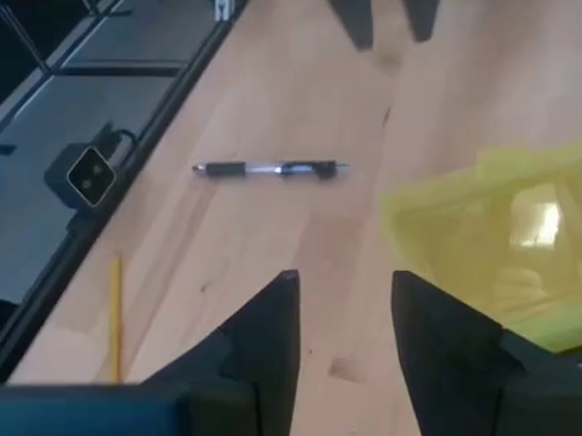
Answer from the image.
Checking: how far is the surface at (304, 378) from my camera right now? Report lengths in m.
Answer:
0.285
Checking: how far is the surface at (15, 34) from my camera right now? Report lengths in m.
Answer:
2.149
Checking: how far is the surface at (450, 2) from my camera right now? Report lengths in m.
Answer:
0.524
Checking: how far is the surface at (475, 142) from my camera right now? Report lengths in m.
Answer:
0.381
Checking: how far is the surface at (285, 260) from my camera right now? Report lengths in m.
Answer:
0.345
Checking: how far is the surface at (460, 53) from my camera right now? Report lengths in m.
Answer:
0.460
